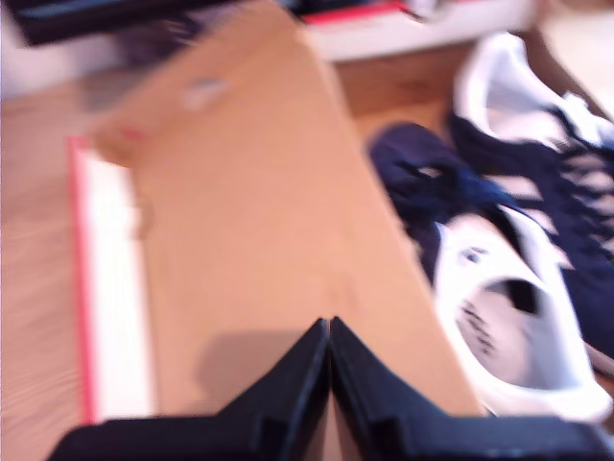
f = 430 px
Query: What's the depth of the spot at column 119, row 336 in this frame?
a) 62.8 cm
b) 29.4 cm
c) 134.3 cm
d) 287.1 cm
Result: b
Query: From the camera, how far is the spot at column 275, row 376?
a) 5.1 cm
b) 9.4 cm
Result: b
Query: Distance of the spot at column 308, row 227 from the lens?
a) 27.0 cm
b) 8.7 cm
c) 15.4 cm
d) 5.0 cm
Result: a
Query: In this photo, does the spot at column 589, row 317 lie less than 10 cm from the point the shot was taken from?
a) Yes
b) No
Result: b
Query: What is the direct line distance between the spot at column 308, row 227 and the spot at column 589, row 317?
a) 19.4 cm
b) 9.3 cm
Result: a
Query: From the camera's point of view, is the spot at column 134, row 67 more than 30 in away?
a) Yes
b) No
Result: b
